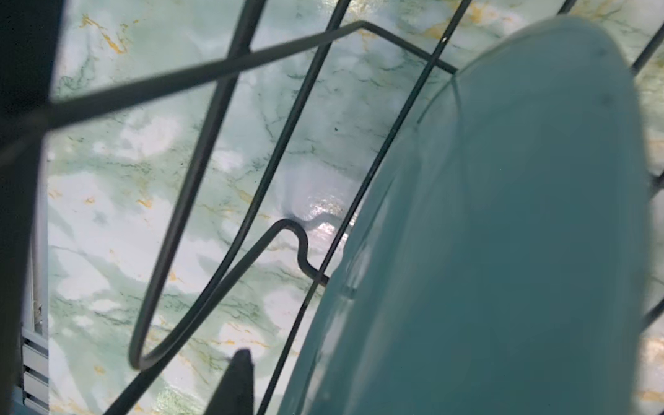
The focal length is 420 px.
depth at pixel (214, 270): 23.2 cm.
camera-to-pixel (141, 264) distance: 24.5 cm.
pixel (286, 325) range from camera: 23.6 cm.
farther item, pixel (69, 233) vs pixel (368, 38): Pixel (69, 233).
